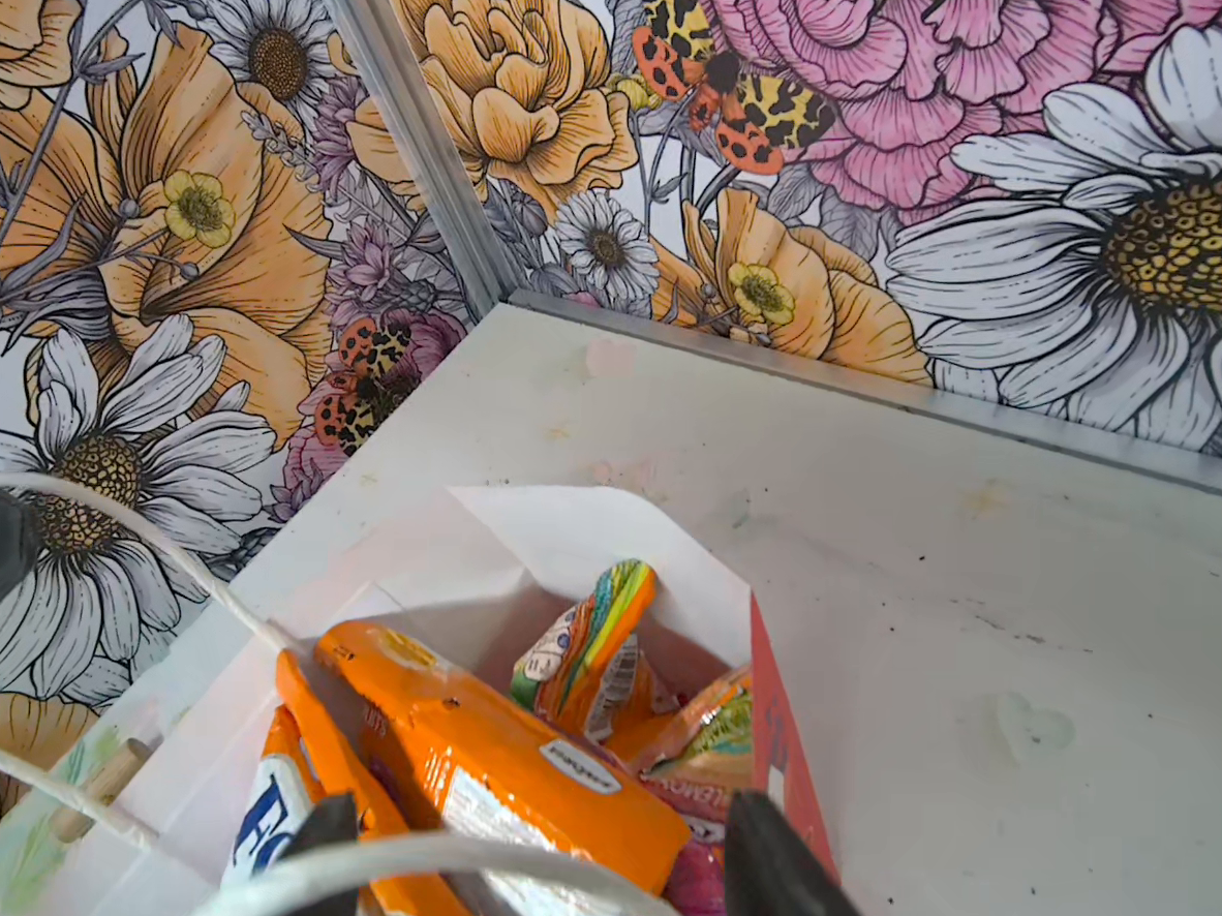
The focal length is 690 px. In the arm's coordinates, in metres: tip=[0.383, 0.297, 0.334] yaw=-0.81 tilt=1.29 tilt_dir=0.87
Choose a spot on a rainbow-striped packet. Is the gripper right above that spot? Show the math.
Rainbow-striped packet: pixel (604, 621)
Where the gripper would land: below the picture
Error right in the picture ≈ -0.014 m
Error up in the picture ≈ 0.091 m
Picture right, in the arm's axes = (cos(yaw), sin(yaw)) = (cos(-0.81), sin(-0.81)) = (0.689, -0.724)
Picture up, in the arm's axes = (-sin(yaw), cos(yaw)) = (0.724, 0.689)
Move = error right · picture right + error up · picture up = -0.014 · (0.689, -0.724) + 0.091 · (0.724, 0.689) = (0.056, 0.073) m
New position = tip + move = (0.383, 0.297) + (0.056, 0.073) = (0.439, 0.370) m
Distance to move = √(0.056² + 0.073²) = 0.092 m
Lined up (within 0.02 m)? 0.092 ≥ 0.02, so no
